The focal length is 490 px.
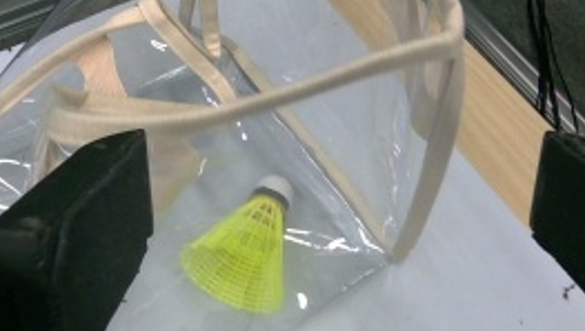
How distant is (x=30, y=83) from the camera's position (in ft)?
0.89

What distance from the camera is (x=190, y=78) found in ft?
1.07

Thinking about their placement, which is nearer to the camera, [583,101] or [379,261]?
[379,261]

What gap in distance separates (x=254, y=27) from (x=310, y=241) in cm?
18.3

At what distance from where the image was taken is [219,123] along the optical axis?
0.466 feet

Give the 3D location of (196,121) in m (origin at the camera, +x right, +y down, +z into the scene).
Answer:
(-0.027, -0.013, 0.138)

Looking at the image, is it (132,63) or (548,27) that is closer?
(132,63)

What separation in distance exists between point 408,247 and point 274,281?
0.281 ft

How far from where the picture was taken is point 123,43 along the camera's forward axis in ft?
0.89

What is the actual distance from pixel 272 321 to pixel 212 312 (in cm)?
3.7

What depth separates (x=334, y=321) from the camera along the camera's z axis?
0.31 metres

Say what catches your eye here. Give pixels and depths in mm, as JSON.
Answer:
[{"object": "shuttlecock", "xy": [243, 252], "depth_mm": 296}]

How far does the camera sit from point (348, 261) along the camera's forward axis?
323 mm

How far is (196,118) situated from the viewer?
0.14 metres

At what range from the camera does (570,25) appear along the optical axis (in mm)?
1282

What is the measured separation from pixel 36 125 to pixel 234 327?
0.580ft

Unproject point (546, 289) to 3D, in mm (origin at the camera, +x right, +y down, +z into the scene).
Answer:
(169, 83, 325)
